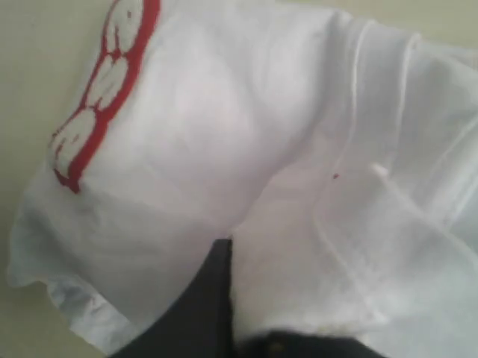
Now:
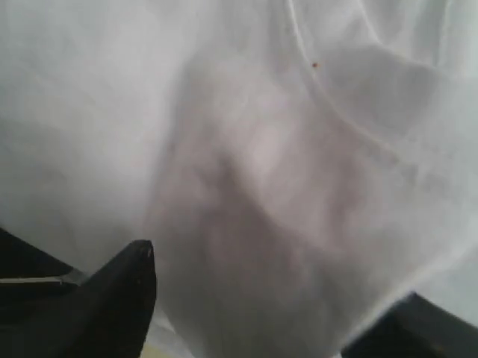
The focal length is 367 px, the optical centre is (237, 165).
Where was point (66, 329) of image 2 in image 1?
on the gripper
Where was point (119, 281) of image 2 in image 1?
on the gripper
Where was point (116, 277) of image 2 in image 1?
on the gripper
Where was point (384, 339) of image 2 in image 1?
on the gripper
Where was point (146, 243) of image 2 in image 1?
on the gripper
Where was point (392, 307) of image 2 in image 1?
on the gripper
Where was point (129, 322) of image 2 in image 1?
on the gripper
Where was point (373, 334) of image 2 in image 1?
on the gripper
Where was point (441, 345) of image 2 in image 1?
on the gripper
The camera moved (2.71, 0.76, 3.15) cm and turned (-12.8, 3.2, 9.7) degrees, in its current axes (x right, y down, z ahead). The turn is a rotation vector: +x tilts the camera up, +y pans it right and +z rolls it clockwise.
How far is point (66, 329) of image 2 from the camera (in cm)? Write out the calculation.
In image 1: it moves with the camera, so can't triangulate
Estimated depth ≈ 6.9 cm
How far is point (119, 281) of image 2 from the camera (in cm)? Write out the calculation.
In image 1: it moves with the camera, so can't triangulate
Estimated depth ≈ 8.9 cm
